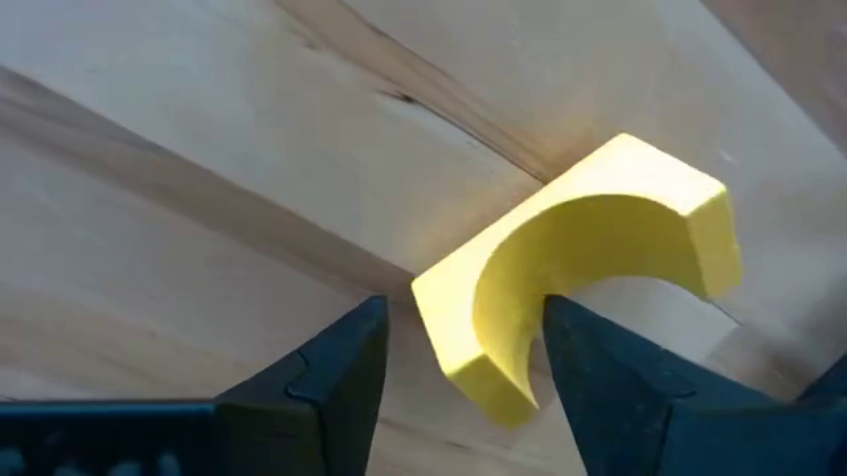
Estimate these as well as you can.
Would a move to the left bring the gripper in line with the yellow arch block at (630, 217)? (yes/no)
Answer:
no
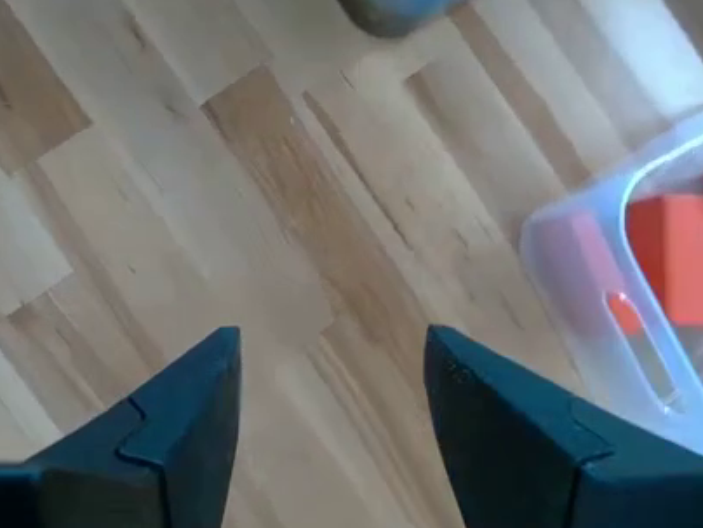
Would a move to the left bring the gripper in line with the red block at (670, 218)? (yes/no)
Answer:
no
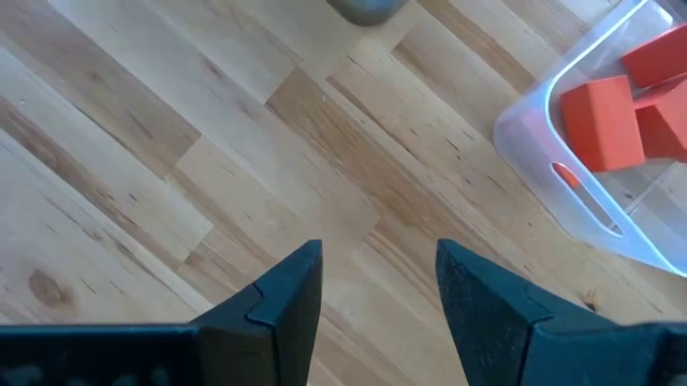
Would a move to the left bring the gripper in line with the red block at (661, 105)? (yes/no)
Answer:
no
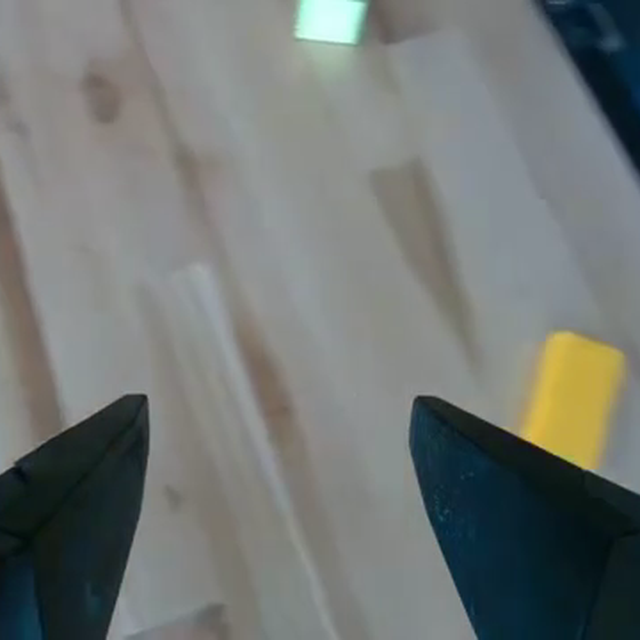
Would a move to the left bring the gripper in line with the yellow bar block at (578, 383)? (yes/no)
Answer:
no
